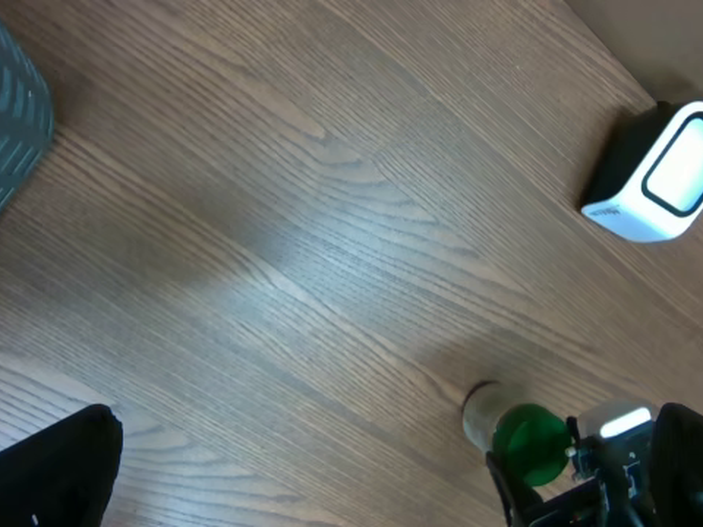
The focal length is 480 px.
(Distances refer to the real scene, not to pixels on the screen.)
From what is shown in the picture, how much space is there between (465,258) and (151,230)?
0.28 metres

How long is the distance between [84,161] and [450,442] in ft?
1.36

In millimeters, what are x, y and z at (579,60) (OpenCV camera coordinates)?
(232, -206, 471)

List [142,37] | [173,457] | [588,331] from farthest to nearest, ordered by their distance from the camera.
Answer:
[588,331] > [173,457] > [142,37]

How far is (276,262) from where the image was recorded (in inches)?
16.38

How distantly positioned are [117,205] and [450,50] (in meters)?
0.32

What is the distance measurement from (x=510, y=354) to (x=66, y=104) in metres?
0.45

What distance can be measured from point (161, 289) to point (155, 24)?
0.21 m

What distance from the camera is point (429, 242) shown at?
0.45 meters

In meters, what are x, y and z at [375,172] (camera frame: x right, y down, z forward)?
(0.022, -0.082, 0.430)

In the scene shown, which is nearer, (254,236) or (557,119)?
(254,236)

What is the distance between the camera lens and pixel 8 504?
68 millimetres

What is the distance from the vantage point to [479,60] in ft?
1.46

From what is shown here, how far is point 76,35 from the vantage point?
36.4 centimetres

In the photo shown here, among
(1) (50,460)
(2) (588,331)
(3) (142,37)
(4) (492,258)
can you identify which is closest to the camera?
(1) (50,460)

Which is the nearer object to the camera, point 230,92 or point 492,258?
point 230,92

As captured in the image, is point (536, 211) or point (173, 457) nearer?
point (173, 457)

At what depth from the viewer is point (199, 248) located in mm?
400

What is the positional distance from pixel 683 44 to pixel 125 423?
0.60 m

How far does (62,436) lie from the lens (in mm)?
80

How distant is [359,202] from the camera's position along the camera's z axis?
1.407 ft

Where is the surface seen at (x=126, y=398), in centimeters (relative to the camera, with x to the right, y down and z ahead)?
(-18.4, 11.2, 39.7)

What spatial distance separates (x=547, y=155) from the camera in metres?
0.47
